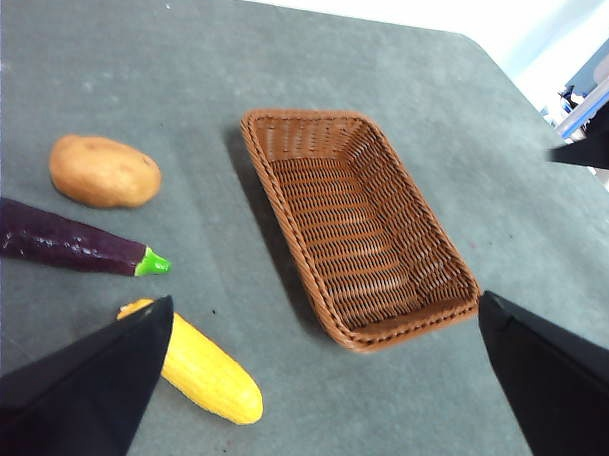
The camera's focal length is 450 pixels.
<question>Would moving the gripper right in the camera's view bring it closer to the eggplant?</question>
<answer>No</answer>
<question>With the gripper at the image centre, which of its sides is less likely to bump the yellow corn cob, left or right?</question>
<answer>Right</answer>
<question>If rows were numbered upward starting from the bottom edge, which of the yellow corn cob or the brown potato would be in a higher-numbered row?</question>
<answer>The brown potato</answer>
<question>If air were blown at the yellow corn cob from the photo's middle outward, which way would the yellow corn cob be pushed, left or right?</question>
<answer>Left</answer>
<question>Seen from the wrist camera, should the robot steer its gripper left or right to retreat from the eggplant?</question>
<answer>Right</answer>
